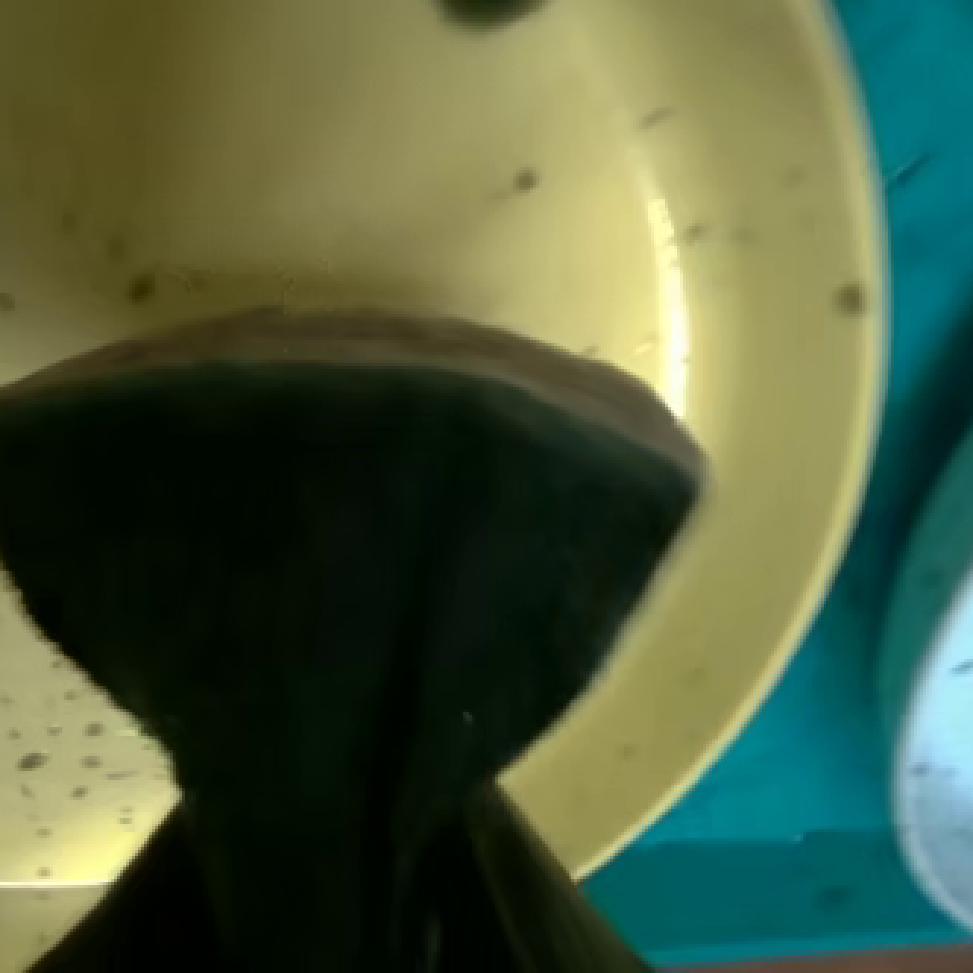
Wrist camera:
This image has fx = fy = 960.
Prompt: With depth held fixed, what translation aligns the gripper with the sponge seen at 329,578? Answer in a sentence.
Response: The lateral and vertical move bringing the gripper in line with the sponge seen at 329,578 is 0.0 centimeters left and 3.1 centimeters up.

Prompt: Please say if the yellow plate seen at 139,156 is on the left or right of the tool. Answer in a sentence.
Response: With respect to the fingers, the yellow plate seen at 139,156 is located on the left.

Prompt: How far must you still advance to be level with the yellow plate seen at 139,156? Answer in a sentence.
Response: Projected onto the approach axis, the distance from the fingertips to the yellow plate seen at 139,156 comes to 2.6 centimeters.

